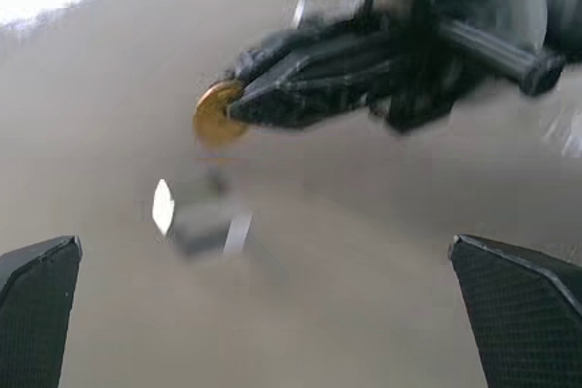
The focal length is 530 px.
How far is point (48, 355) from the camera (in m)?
0.081
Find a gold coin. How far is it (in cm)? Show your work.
Location: (216, 129)
Edges: (216, 84), (222, 145)
Size in the image = sqrt((222 - 216)^2 + (145 - 84)^2) = 61 px
True size: about 2.2 cm
Distance from the camera = focal length * true size / size in the image = 530 * 2.2 / 61 = 19.1 cm
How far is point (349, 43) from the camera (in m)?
0.190
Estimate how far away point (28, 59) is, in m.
0.271
